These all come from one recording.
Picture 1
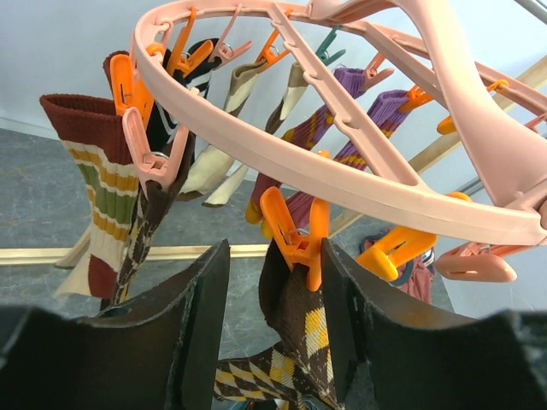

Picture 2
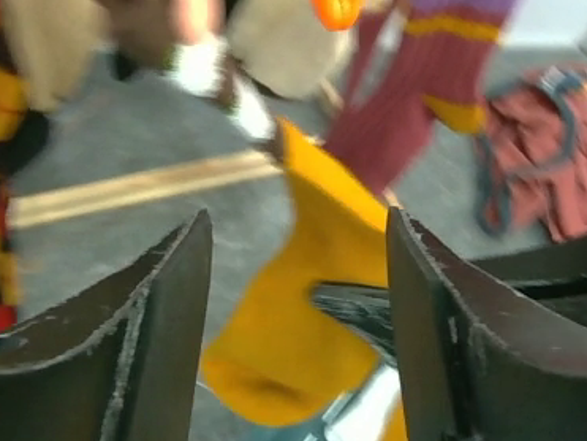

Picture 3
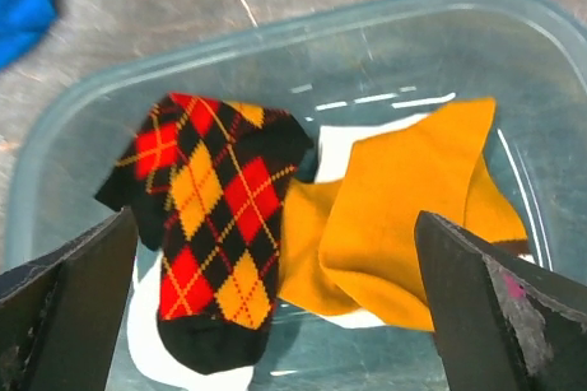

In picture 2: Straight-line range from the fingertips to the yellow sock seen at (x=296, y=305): 13cm.
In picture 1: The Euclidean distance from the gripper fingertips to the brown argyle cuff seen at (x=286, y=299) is 4cm.
